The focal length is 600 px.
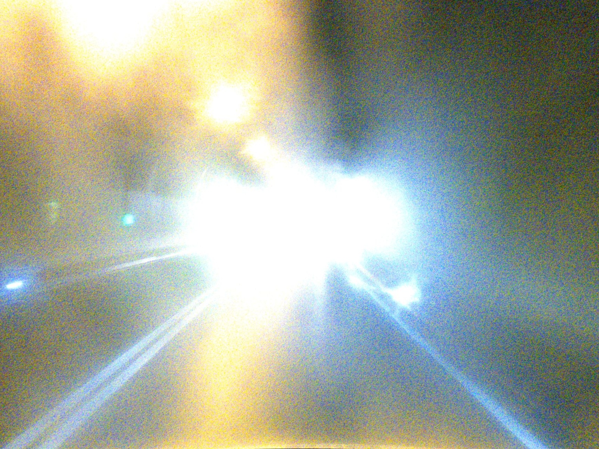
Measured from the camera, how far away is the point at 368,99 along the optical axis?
1857cm

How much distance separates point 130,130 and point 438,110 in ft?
41.3

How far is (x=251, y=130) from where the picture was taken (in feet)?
77.4

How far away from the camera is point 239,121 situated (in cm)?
2265

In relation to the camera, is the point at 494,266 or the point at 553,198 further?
the point at 494,266

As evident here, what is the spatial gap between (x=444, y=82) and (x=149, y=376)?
9038 mm

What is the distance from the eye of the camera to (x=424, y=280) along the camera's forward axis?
14.3 m

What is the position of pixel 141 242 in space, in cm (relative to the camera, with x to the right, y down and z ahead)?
(-679, 73, 2602)

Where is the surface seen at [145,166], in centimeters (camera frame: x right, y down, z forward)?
(-661, -236, 2591)

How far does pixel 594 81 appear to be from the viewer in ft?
22.7

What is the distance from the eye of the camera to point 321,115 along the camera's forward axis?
21.1m

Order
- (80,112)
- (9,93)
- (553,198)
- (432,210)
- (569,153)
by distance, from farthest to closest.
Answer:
(80,112), (432,210), (9,93), (553,198), (569,153)

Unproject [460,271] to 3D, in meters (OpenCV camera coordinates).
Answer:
(3.37, 0.93, 12.62)

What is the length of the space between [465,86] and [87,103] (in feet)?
36.9

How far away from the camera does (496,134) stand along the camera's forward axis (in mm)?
10468

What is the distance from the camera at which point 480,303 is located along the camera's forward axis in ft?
33.9

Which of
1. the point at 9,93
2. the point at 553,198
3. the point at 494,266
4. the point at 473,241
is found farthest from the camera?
the point at 9,93

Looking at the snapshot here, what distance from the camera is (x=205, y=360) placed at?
6634 millimetres

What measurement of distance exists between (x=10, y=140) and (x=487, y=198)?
11.0m

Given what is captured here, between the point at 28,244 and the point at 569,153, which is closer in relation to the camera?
the point at 569,153

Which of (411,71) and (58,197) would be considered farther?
(58,197)

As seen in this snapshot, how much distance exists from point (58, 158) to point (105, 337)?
36.7 ft

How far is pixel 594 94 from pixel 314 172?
41727 millimetres
